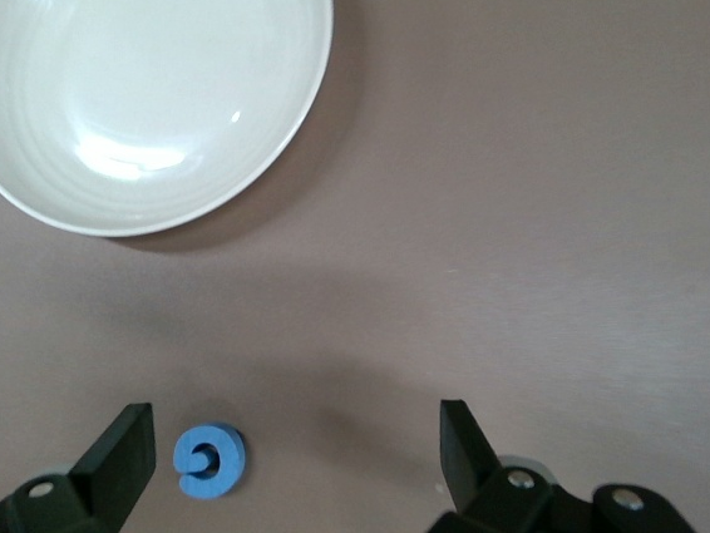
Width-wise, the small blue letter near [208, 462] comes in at 0.034 m.
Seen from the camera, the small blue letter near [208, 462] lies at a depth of 0.223 m.
